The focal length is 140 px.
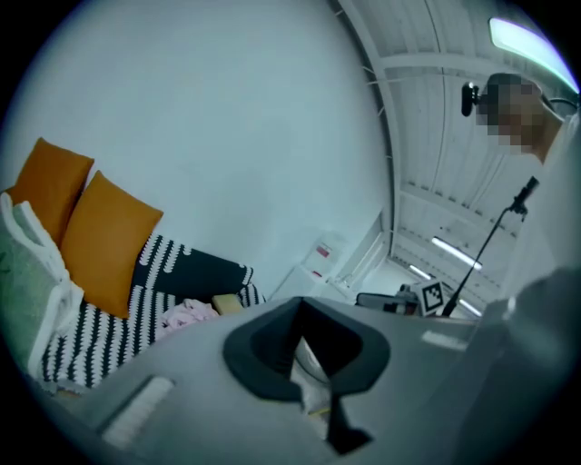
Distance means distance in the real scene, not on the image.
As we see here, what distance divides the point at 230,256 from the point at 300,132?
46.37 inches

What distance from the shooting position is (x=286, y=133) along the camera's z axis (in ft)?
2.96

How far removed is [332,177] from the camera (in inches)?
55.39

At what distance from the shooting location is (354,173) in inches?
63.96

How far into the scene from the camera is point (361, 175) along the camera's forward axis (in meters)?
1.75

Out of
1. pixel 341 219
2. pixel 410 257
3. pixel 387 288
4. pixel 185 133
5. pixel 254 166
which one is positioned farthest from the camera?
pixel 387 288

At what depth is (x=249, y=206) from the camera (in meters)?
1.01

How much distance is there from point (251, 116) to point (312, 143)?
0.57m

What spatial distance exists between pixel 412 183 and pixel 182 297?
147.67 inches

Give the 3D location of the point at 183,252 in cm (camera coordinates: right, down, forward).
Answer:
(-75.8, 13.9, 79.7)

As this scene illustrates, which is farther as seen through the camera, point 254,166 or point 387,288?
point 387,288

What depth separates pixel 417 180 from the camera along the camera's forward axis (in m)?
1.97

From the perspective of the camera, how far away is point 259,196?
3.362 ft

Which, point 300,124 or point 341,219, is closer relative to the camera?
point 300,124

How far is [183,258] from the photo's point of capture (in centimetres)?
79.3

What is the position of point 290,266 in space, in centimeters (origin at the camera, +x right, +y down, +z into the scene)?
(-3.9, 41.5, 161.0)

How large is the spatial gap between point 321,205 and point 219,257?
1145 millimetres
